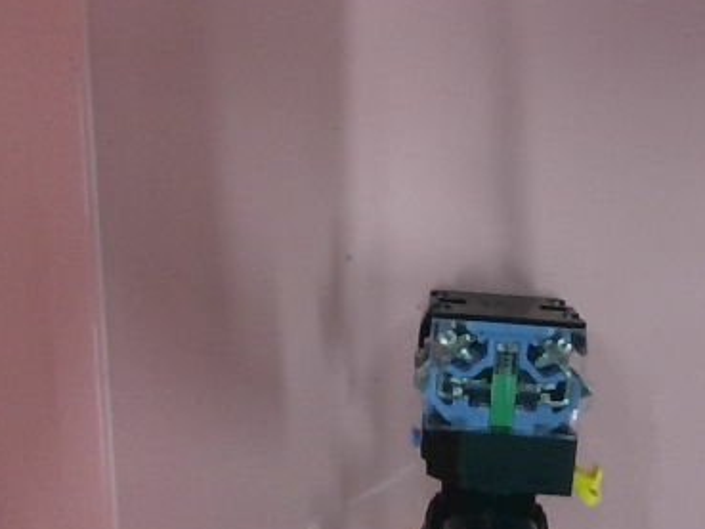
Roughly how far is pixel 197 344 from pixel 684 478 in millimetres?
124

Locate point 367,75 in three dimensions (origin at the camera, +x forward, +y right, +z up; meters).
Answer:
(0.201, 0.004, 0.043)

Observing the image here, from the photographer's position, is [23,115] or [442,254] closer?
[23,115]

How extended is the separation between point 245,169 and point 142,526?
93 millimetres

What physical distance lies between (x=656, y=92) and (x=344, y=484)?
0.12 metres

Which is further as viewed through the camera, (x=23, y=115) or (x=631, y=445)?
(x=631, y=445)

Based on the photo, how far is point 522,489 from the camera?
0.18m

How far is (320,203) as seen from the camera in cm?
20.8

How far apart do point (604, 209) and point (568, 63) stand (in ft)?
0.11

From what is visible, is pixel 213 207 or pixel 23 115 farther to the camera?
pixel 213 207

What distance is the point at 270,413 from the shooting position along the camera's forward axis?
0.716ft

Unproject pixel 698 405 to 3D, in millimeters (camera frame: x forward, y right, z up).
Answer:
(212, 85, -35)

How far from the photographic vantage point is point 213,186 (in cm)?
20.8

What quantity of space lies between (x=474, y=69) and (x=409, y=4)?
2.0cm

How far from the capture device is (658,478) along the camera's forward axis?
0.709 ft

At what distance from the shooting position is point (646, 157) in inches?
7.91

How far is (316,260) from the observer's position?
0.690 ft

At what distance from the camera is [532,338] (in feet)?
0.57

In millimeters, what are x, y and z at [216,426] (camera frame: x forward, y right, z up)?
(219, -33, -39)

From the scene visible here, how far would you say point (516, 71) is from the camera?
0.653ft

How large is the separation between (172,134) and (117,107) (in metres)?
0.01
